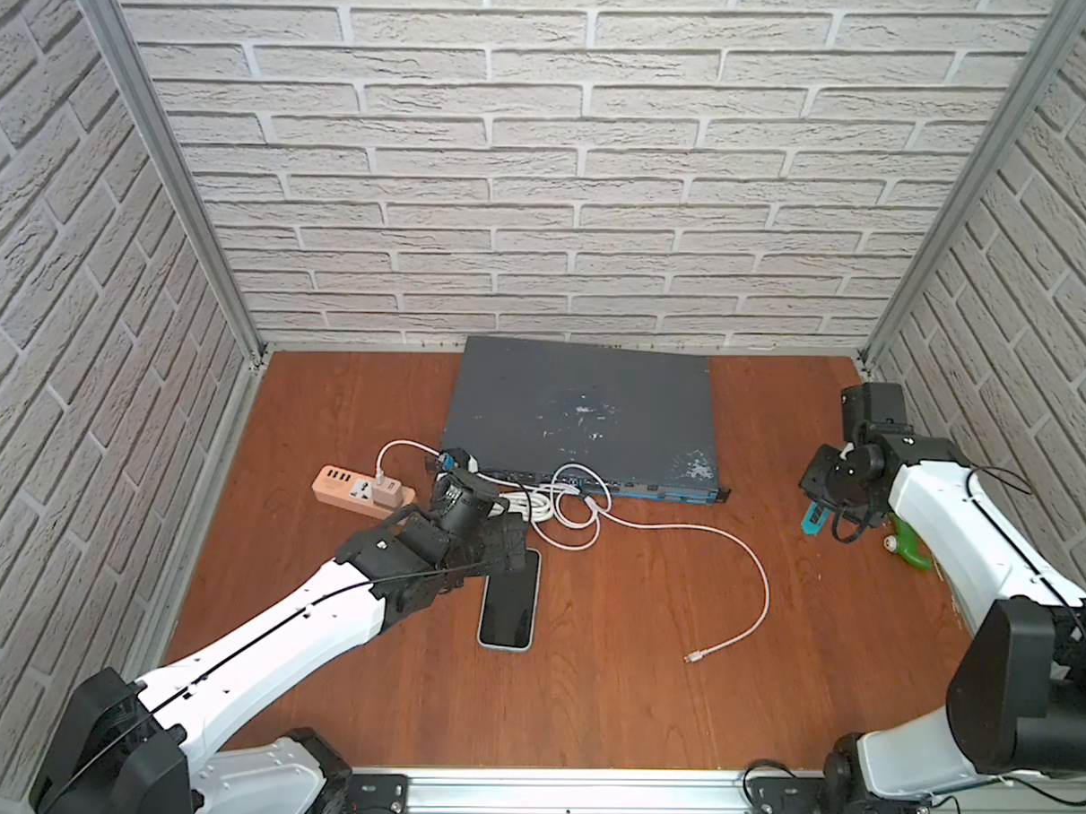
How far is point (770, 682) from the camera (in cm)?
85.8
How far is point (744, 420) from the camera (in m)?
1.135
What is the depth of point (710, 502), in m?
1.021
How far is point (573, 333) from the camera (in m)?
1.245
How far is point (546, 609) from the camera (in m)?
0.918
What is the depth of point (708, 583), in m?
0.942
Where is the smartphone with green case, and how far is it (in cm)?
(509, 615), 108.5 cm
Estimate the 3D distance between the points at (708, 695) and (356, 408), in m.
0.722
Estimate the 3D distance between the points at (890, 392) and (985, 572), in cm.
26.0
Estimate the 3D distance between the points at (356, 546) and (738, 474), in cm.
69.4
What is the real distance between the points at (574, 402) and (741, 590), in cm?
39.4
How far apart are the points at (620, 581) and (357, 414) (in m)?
0.533
